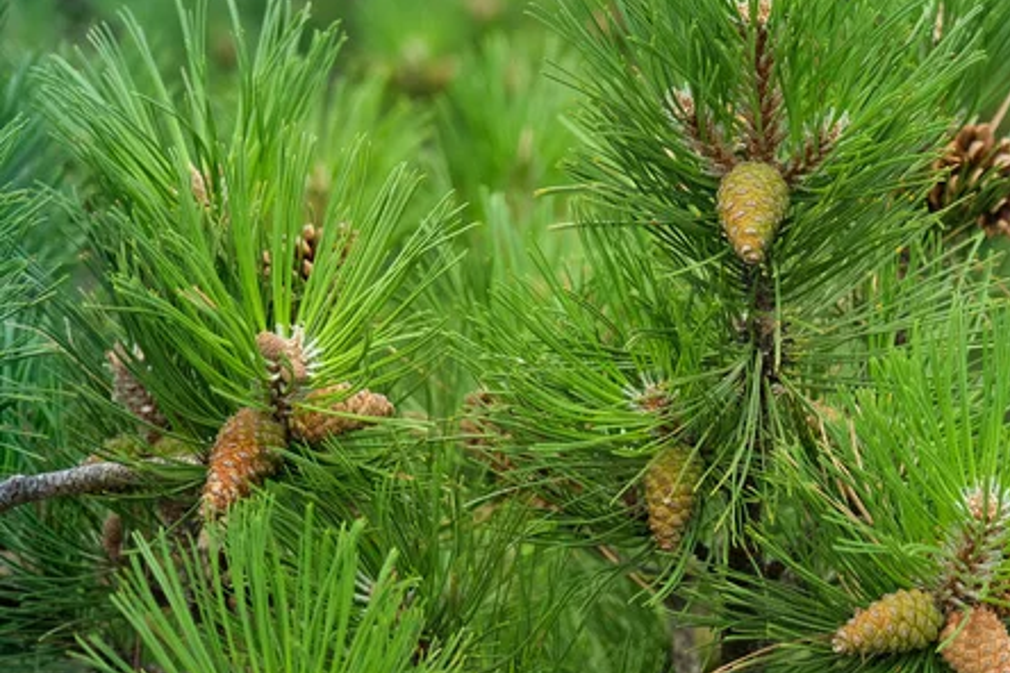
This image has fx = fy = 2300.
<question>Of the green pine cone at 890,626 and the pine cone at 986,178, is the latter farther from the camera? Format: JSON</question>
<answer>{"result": true}</answer>
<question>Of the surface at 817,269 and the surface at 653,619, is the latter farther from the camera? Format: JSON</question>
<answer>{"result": true}</answer>
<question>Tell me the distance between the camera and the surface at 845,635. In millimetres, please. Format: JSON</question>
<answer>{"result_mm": 1033}</answer>
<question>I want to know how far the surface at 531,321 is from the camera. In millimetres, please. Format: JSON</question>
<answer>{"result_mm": 1083}</answer>
